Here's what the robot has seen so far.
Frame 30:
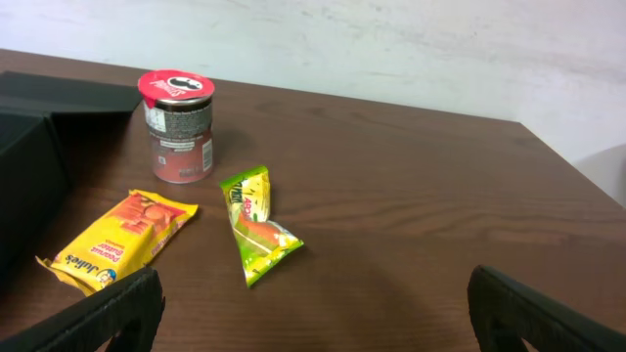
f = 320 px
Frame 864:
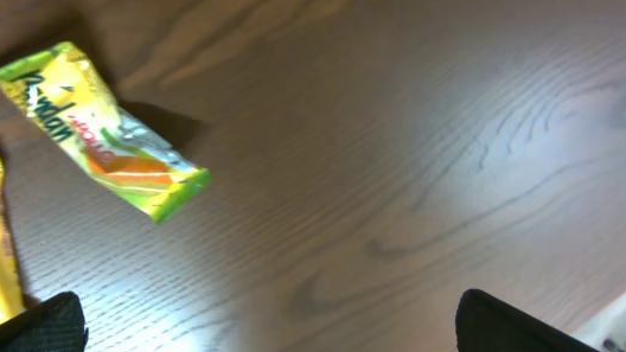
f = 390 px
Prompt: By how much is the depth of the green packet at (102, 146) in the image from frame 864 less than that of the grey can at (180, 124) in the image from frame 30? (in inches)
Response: 3.4in

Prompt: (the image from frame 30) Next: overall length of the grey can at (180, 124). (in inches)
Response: 4.7in

